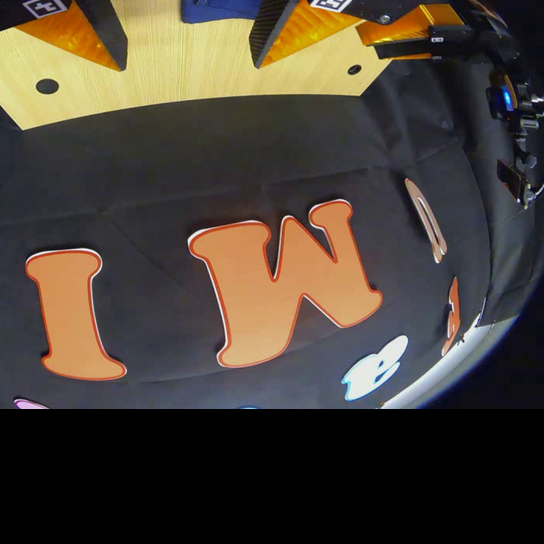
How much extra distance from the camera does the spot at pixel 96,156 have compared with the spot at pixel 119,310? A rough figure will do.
Approximately 3 inches.
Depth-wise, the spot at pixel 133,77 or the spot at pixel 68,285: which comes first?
The spot at pixel 68,285 is the nearer one.
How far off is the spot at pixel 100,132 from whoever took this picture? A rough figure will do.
16 inches.
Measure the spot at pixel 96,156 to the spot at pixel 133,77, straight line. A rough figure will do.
Best guess: 8 inches.
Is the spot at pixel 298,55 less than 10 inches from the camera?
no
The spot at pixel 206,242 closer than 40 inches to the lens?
yes
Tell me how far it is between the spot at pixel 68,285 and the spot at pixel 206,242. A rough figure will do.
10 inches
